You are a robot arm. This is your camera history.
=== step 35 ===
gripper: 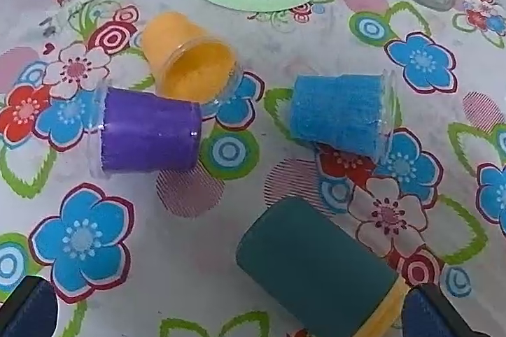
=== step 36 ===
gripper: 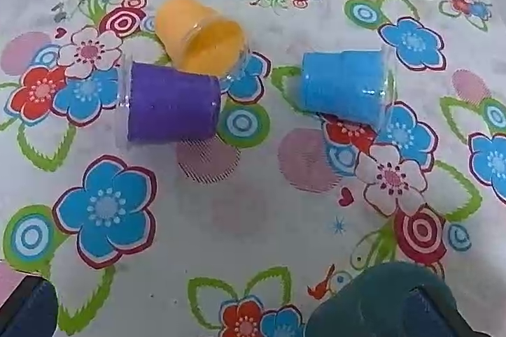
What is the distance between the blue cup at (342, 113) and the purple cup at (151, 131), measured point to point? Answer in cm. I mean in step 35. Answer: 14.6 centimetres
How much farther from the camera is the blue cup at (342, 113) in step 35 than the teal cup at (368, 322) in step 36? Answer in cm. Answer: 12.6 centimetres
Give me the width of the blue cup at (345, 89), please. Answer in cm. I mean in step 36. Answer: 7.5 centimetres
